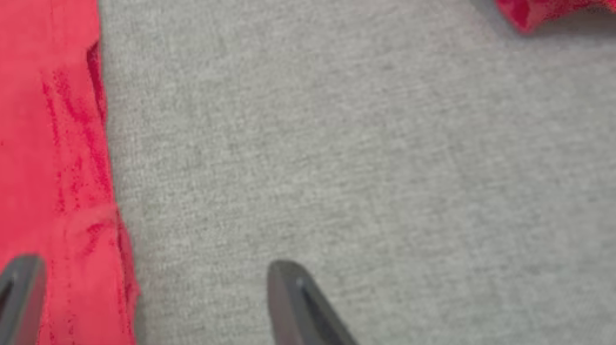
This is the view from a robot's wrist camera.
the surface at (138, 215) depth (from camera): 15 centimetres
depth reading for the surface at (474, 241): 15 centimetres
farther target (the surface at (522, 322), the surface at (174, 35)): the surface at (174, 35)
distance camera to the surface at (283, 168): 16 centimetres
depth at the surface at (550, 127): 17 centimetres
